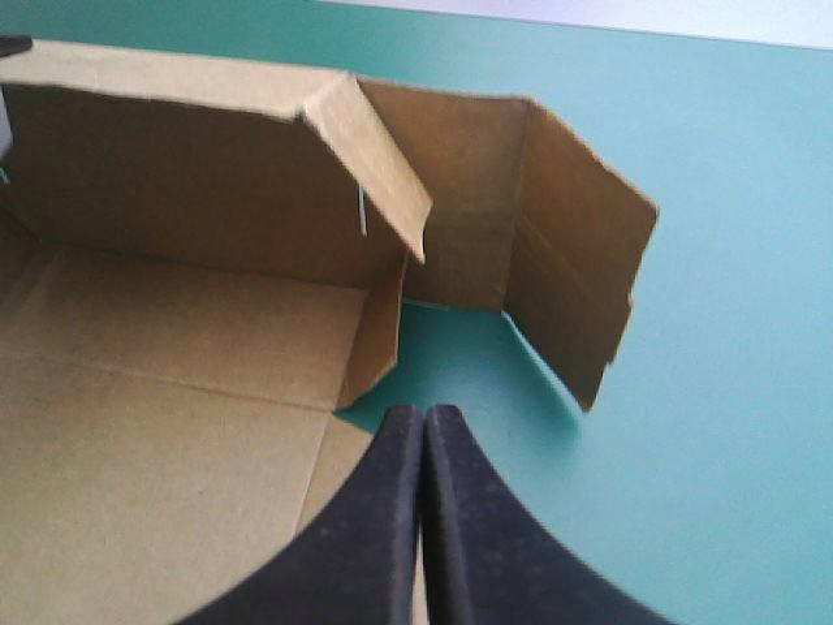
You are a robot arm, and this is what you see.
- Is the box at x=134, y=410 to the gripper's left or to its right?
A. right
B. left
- B
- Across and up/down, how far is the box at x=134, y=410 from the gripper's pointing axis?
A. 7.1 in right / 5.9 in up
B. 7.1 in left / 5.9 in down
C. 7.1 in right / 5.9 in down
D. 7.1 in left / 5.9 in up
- B
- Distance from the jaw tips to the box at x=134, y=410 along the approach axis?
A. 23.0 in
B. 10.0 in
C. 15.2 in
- B
